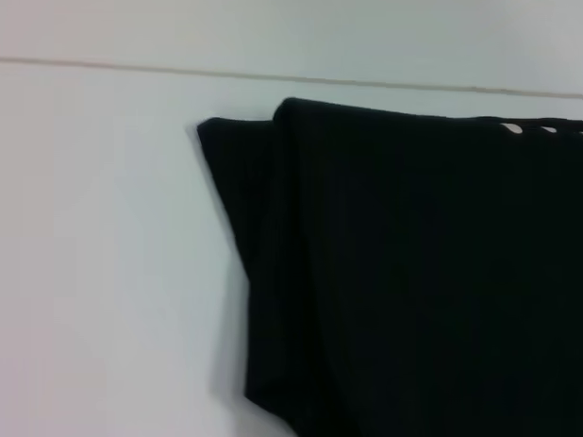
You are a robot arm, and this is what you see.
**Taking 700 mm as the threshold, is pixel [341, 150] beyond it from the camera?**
No.

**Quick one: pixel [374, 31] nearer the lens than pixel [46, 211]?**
No.

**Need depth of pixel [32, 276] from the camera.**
217 mm.

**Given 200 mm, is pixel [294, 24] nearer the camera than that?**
No.

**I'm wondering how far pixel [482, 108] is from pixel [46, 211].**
303 mm.

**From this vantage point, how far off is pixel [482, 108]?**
411 mm.

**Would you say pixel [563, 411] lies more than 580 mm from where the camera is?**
No.

